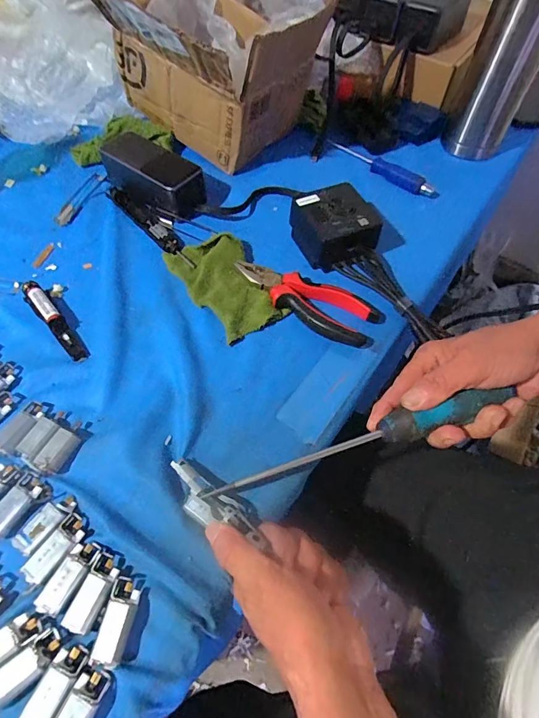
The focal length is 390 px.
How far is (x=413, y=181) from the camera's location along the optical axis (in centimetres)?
50.0

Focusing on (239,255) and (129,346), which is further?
(239,255)

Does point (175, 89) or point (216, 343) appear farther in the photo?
point (175, 89)

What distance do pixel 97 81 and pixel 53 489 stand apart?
0.61m

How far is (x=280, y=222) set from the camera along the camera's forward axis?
48.0 cm

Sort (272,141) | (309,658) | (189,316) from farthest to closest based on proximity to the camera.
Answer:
1. (272,141)
2. (189,316)
3. (309,658)

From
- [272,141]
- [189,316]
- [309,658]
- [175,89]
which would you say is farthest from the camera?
[272,141]

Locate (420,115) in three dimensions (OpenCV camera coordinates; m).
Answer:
(0.216, -0.350, 0.563)

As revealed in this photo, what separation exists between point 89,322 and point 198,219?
17.7 cm

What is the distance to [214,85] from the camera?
0.43 metres

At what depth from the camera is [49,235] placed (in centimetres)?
46.3

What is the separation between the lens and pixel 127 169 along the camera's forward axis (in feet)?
1.51

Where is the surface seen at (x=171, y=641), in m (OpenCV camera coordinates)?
(-0.066, 0.190, 0.265)

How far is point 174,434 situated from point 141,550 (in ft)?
0.30

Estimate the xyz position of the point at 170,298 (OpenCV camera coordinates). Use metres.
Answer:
(-0.104, -0.064, 0.413)

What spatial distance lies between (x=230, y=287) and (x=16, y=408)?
0.22 metres

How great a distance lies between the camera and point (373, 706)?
0.22 m

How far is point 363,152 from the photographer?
536mm

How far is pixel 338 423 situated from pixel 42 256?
0.37m

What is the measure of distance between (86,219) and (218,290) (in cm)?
20.8

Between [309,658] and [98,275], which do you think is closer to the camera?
[309,658]

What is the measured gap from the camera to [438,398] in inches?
11.58

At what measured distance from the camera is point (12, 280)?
425 mm
